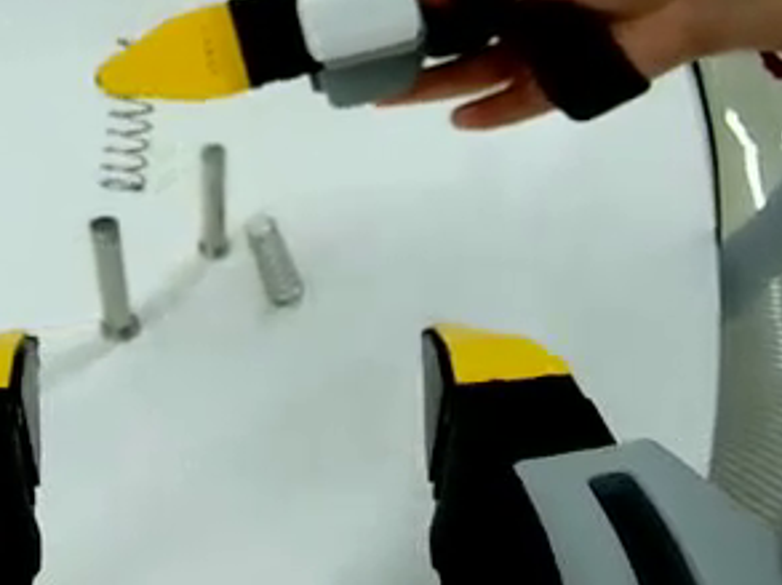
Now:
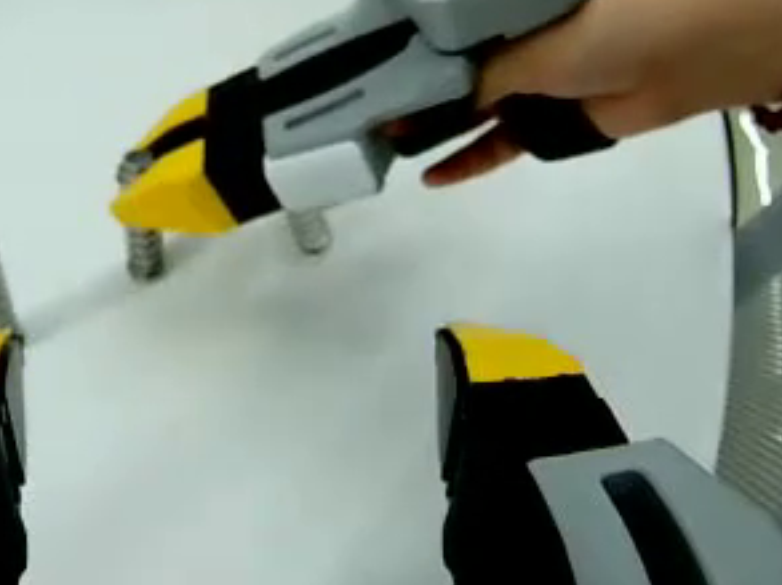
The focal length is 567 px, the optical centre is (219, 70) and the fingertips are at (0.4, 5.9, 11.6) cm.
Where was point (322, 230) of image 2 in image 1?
[292, 281]
